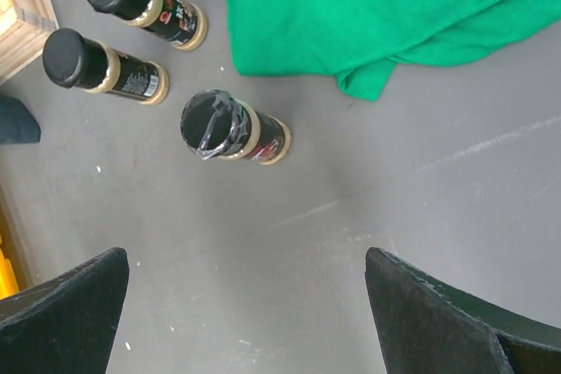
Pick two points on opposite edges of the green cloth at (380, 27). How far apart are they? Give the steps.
Actual size ≈ 22.4 cm
Edges: (229, 27), (544, 27)
Size in pixels = 544 - 229 = 315 px
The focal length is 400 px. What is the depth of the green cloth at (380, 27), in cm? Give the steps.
Distance from the camera = focal length * actual size / size in pixels = 400 * 22.4 / 315 = 28.4 cm
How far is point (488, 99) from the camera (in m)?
0.27
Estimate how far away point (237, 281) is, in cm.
35.8
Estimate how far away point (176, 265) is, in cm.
38.3
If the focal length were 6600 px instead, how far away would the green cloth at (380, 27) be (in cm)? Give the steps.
Distance from the camera = focal length * actual size / size in pixels = 6600 * 22.4 / 315 = 469.3 cm
